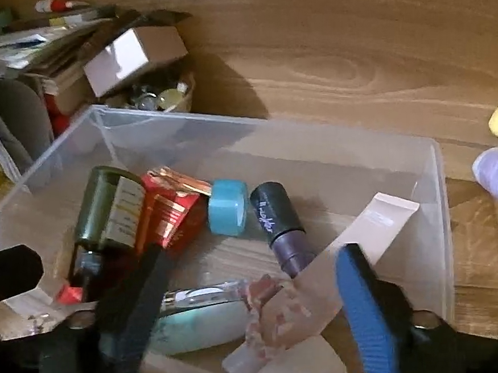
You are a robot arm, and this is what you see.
> Is the blue tape roll located at (229, 194) more than 5.1 cm wide, edge to edge? Write 1 for yes and 0 for no.
0
> Estimate the actual length of the blue tape roll located at (229, 194). Answer in a sentence.
Taking its longest dimension, the blue tape roll located at (229, 194) measures about 3.7 cm.
> Depth reading at the blue tape roll located at (229, 194)? Answer in a sentence.
From where the picture was taken, the blue tape roll located at (229, 194) is about 23.0 cm away.
